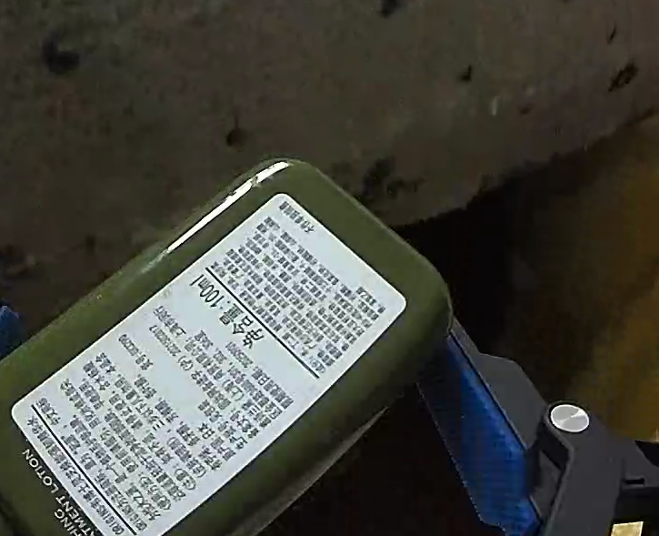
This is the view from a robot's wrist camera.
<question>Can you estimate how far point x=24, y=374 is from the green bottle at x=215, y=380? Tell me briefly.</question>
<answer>Around 3.1 cm.</answer>
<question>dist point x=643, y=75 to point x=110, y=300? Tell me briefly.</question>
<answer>Estimated: 34.6 cm.</answer>
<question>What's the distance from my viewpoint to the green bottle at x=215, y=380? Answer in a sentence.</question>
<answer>It's about 8.4 cm away.</answer>
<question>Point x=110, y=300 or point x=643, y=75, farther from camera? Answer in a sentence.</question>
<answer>Point x=643, y=75 is further.</answer>
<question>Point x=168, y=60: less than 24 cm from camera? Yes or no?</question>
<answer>Yes.</answer>
